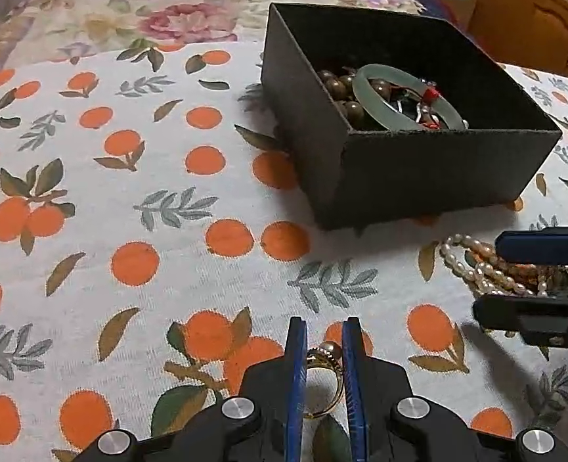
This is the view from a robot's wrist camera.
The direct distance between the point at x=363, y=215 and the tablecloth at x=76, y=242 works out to 13 centimetres.
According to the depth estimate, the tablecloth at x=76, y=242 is 16 centimetres from the camera.
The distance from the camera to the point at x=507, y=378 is 15 centimetres.
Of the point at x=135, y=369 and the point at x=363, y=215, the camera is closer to the point at x=135, y=369.
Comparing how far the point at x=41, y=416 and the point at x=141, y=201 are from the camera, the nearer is the point at x=41, y=416.
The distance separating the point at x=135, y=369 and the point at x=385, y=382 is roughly 9 centimetres.
